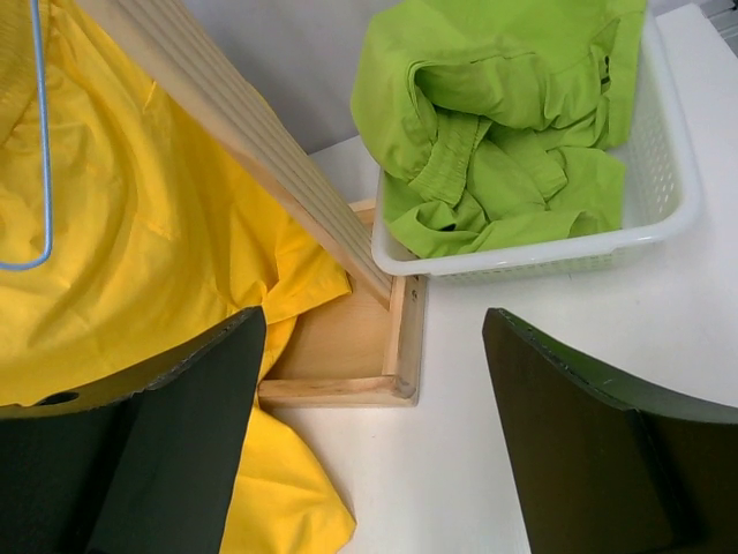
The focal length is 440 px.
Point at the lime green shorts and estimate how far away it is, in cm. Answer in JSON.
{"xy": [496, 127], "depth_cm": 50.1}
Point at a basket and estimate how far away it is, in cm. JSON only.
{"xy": [675, 174], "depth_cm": 35.8}
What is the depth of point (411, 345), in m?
0.462
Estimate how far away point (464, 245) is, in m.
0.426
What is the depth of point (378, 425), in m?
0.469
